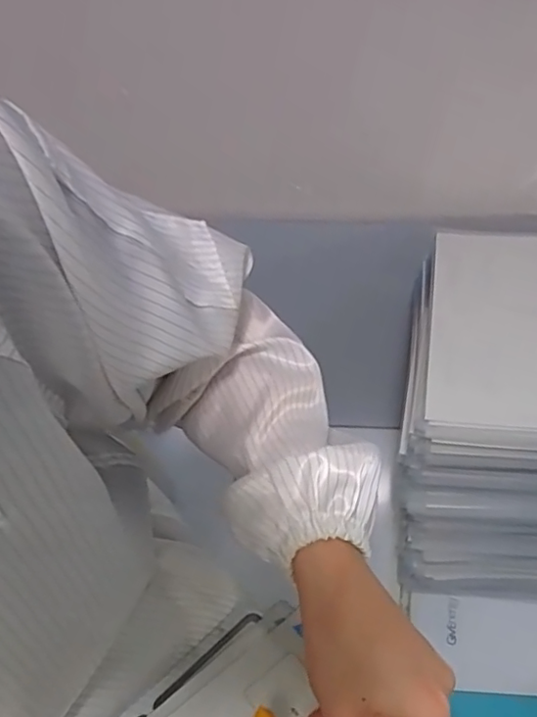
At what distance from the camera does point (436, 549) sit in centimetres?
77.5

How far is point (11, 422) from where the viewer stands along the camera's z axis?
0.814 ft

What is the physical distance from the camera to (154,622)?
0.391 m

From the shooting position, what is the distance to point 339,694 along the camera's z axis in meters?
0.269

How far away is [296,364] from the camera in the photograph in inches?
15.55

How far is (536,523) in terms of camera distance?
70.1 centimetres

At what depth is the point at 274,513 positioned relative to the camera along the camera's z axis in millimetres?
311

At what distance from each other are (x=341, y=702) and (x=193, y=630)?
6.21 inches

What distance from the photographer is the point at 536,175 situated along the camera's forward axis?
70.0cm

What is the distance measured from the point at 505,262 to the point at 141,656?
59.2 centimetres

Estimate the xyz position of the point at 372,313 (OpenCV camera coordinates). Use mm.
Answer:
(177, -68, 998)

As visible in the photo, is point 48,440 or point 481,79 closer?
point 48,440

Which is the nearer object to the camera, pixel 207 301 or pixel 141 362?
pixel 141 362

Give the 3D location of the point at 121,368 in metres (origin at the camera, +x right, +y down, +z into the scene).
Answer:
(-0.072, 0.008, 0.317)

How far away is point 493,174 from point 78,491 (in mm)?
632

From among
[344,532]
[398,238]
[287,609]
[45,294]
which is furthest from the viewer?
[398,238]

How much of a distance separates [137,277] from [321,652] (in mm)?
208

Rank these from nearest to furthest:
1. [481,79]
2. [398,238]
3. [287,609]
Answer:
[287,609]
[481,79]
[398,238]

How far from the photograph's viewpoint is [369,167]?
0.831 m

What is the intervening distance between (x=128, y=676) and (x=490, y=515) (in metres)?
0.496

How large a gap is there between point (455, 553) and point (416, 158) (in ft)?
1.710

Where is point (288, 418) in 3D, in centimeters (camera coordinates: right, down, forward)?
(1.3, 3.8, 36.2)

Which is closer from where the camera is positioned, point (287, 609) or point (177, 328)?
point (177, 328)
